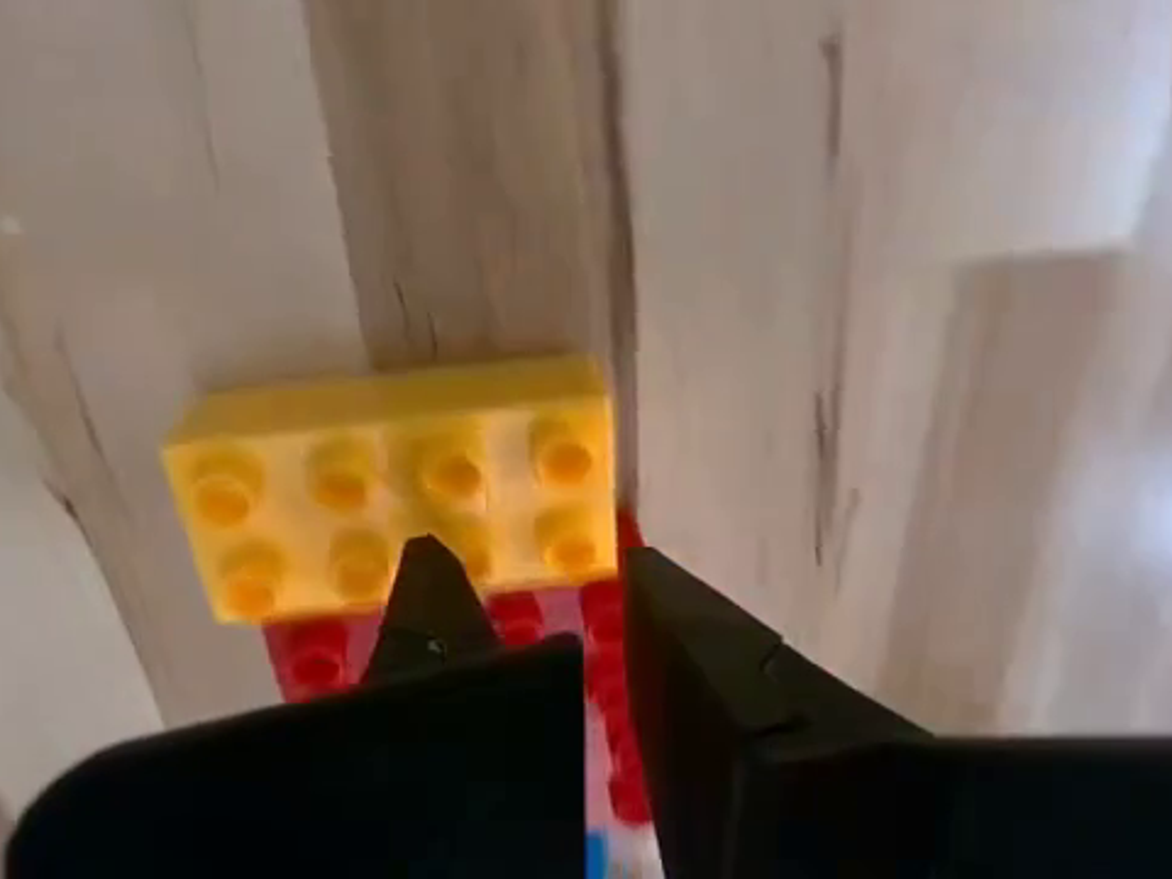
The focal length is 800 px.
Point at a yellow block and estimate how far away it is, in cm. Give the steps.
Pixel: (330, 467)
Opposite edges: (180, 514), (614, 463)
Span in the image = √((614 − 180)² + (514 − 463)²) = 437 px
True span ≈ 6.4 cm
Distance = focal length × true span ÷ span in the image = 800 × 6.4 ÷ 437 = 11.7 cm
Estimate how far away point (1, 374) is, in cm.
12.0
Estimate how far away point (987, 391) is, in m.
0.15
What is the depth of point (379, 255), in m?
0.12
